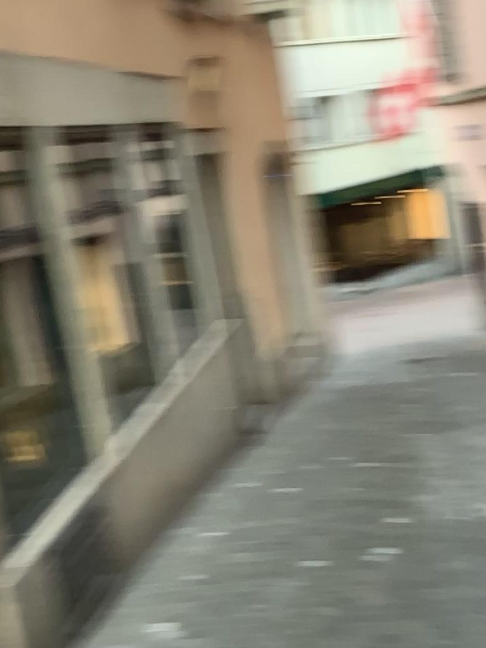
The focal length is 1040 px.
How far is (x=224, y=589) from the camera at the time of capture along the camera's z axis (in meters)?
4.72

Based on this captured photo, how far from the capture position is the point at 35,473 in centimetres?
456

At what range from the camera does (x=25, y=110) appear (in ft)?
15.7

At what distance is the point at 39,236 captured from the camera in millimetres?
4878

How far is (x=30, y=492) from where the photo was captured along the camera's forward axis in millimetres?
4451

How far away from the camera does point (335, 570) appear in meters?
4.74
